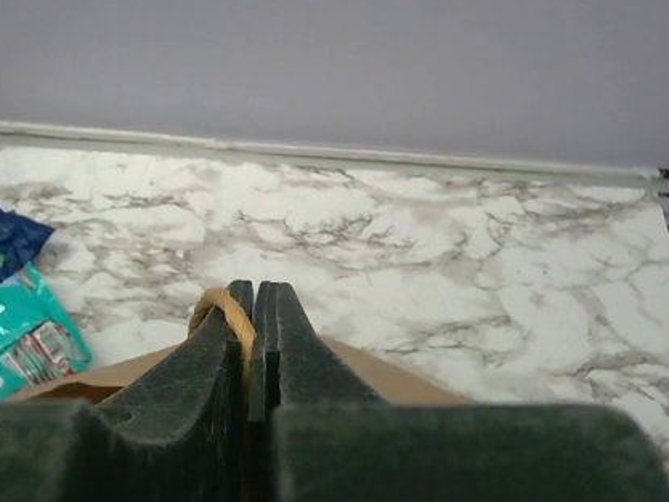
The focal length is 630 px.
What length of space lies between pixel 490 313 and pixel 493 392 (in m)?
0.08

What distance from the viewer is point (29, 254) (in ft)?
2.07

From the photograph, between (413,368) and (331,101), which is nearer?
(413,368)

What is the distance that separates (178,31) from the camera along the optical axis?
65.9cm

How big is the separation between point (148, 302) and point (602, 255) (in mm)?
466

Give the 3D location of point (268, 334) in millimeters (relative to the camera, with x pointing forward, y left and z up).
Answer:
(106, 11, -14)

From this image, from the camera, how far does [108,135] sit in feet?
2.54

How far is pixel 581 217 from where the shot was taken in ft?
2.29

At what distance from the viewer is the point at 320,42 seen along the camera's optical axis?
65.5 cm

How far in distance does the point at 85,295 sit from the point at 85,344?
7.8cm

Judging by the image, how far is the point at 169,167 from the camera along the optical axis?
74.6 cm

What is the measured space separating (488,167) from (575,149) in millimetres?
100

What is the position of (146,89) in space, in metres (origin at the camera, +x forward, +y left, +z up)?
(0.728, 0.224, 0.193)

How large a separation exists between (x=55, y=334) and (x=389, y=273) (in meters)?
0.33

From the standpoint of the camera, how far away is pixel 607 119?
2.296 feet

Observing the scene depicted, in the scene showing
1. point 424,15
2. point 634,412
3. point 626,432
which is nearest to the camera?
point 626,432

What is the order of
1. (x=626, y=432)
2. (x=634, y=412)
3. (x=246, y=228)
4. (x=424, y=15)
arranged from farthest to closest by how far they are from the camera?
(x=246, y=228) > (x=424, y=15) > (x=634, y=412) > (x=626, y=432)

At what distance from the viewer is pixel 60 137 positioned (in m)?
0.78

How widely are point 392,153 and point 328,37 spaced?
0.17m

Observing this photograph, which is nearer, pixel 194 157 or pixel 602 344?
pixel 602 344

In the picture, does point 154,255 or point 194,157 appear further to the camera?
point 194,157

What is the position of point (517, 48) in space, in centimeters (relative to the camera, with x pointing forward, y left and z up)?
(64.0, -18.4, 20.4)

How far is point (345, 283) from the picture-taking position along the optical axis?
0.65 metres
